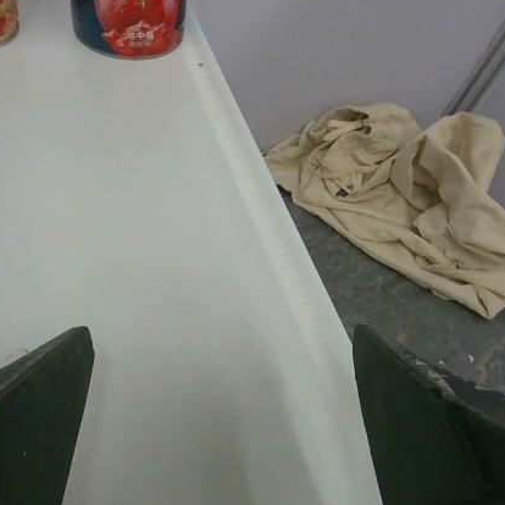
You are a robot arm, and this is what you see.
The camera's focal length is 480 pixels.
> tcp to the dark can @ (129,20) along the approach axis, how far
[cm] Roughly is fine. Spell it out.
Twenty-one centimetres
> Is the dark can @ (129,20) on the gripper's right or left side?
Left
